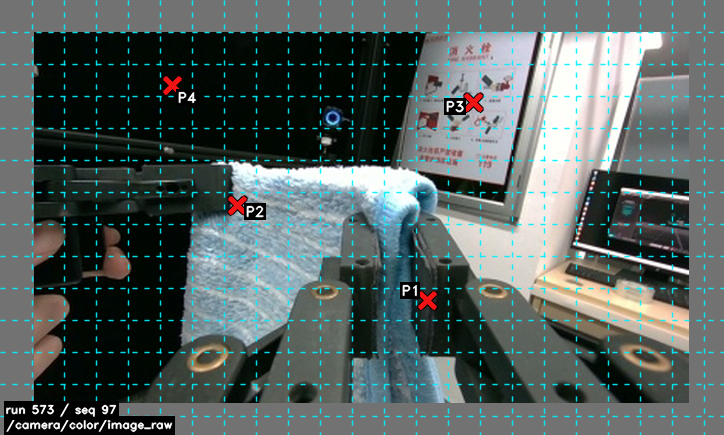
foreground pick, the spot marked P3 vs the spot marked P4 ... spot marked P4
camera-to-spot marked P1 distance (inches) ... 3.1
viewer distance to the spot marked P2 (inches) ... 6.7
